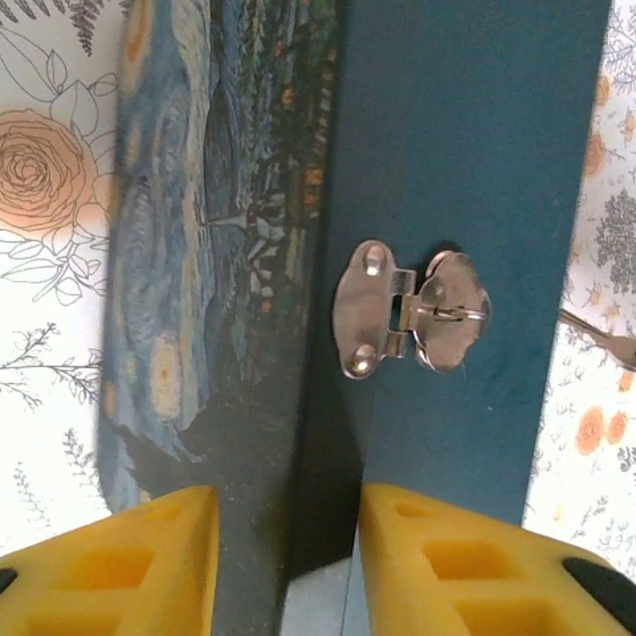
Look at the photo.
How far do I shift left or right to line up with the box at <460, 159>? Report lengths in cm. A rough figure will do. 3 to the right
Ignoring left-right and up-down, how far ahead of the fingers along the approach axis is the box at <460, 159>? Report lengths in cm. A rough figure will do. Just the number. 3
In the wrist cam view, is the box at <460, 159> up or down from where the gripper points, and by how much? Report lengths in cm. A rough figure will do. 6 up
